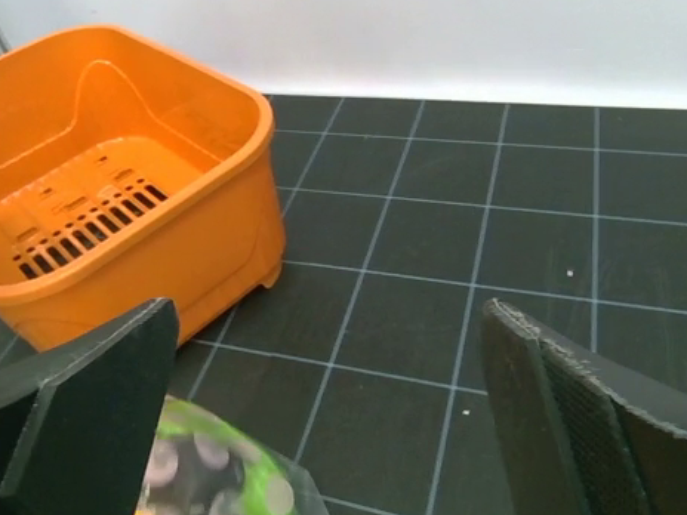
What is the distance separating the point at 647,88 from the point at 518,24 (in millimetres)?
170

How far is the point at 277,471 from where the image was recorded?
0.389 metres

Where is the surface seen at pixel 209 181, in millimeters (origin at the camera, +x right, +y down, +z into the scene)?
(-95, -54, 408)

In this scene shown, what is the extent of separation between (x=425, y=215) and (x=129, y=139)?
38.5cm

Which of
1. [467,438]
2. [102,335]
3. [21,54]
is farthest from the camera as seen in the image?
[21,54]

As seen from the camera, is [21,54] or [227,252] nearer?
[227,252]

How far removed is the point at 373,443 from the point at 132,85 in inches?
19.31

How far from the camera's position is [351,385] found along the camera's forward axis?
47.7cm

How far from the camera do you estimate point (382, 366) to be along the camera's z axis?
0.486 meters

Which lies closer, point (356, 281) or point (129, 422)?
point (129, 422)

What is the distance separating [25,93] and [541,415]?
0.694 m

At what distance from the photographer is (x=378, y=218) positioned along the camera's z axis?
1.996 ft

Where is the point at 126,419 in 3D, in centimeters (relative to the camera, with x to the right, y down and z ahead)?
(-4.4, 3.3, 11.6)

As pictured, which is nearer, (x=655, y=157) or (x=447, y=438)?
(x=447, y=438)

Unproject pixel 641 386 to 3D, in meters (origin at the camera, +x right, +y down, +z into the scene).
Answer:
(0.049, 0.021, 0.095)

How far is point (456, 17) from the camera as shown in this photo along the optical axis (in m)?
0.683

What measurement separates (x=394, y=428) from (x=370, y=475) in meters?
0.041

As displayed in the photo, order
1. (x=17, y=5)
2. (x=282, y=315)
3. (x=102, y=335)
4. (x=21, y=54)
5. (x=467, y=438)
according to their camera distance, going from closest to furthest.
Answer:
(x=102, y=335), (x=467, y=438), (x=282, y=315), (x=21, y=54), (x=17, y=5)

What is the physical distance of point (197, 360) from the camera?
514 millimetres

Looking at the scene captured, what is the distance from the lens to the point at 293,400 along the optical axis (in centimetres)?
47.5

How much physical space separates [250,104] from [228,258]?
133 mm

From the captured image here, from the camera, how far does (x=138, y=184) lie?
0.669 meters

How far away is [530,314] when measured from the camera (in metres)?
0.502
